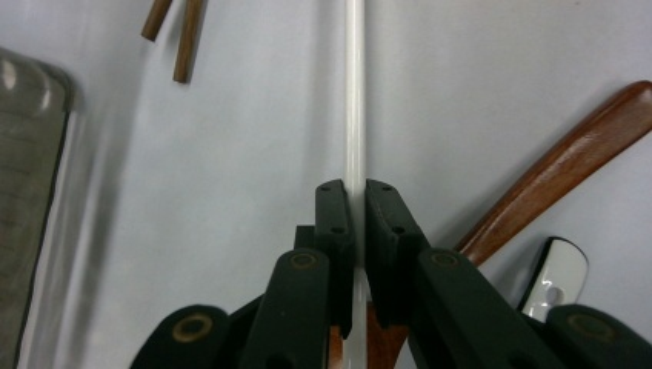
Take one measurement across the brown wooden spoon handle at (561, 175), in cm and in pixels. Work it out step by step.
True size ≈ 1.4 cm
Edge pixels: (544, 154), (571, 188)
Apparent size = sqrt((571 - 544)^2 + (188 - 154)^2) = 43 px
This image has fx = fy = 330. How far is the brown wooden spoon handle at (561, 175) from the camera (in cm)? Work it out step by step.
Distance = focal length * true size / apparent size = 330 * 1.4 / 43 = 10.7 cm
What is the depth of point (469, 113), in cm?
11.5
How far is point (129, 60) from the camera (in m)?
0.119
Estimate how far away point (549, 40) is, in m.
0.111
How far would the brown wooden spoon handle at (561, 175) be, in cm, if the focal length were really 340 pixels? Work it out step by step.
Distance = focal length * true size / apparent size = 340 * 1.4 / 43 = 11.1 cm
